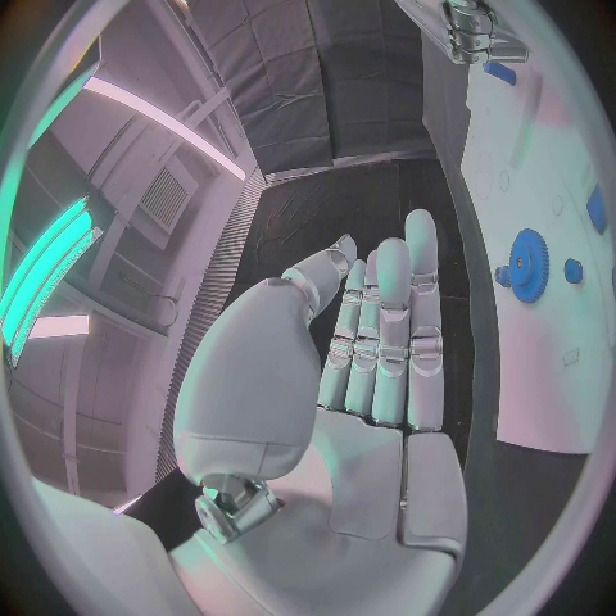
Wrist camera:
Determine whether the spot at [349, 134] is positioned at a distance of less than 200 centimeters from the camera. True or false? True.
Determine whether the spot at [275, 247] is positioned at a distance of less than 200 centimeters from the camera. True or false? True.
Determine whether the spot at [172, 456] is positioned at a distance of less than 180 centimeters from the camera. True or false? True.
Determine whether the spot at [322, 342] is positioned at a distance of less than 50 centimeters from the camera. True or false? False.
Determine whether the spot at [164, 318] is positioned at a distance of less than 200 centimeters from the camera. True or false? True.
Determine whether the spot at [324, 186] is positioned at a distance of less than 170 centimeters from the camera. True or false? True.
